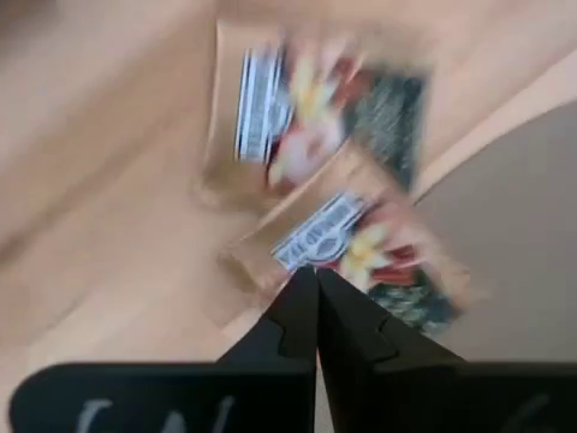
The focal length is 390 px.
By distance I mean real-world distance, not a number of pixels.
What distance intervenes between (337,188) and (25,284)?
108 millimetres

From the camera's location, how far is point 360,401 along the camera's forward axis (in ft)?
0.217

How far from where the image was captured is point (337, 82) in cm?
13.0

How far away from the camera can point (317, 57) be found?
0.129m

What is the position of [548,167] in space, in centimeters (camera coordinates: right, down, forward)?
(9.7, -1.8, 14.5)

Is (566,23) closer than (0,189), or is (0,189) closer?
(0,189)

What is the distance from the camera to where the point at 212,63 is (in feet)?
0.414

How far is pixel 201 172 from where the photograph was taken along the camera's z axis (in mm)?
129

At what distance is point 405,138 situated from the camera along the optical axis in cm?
13.6

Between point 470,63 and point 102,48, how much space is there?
0.124 m

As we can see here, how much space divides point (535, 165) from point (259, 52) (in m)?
0.108

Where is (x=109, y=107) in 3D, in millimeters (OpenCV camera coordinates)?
(-57, -35, 124)

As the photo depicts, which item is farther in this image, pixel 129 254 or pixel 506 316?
pixel 506 316

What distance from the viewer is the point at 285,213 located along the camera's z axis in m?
0.133

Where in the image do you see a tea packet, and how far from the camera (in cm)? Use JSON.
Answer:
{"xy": [356, 245], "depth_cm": 13.4}

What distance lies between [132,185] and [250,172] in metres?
0.039

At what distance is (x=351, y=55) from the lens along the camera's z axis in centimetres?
13.1
